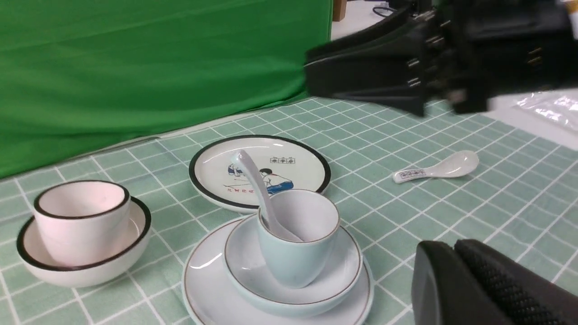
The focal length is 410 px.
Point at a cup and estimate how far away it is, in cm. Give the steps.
Position in the image: (305, 211)
Opposite edges: (298, 189), (298, 288)
Apparent size = 288 − 189 = 99 px
Real size ≈ 9.2 cm
Distance = focal length × real size / apparent size = 410 × 9.2 / 99 = 38.1 cm
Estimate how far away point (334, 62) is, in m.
0.251
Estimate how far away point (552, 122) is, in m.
0.832
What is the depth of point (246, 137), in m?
0.628
